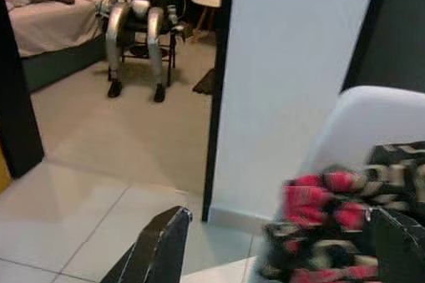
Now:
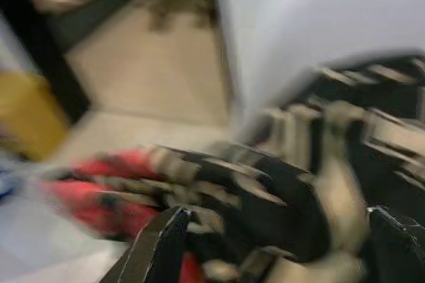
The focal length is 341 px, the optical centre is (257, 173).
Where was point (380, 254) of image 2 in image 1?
on the gripper
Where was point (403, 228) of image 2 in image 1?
on the gripper
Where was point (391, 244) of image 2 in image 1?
on the gripper
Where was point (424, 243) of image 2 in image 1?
on the gripper
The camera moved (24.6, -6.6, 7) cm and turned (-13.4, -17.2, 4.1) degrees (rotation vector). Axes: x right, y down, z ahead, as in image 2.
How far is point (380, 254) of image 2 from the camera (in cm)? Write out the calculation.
In image 1: it moves with the camera, so can't triangulate
Depth by eye ≈ 10.2 cm
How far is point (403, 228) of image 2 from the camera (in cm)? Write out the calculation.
In image 1: it moves with the camera, so can't triangulate
Depth by eye ≈ 9.1 cm
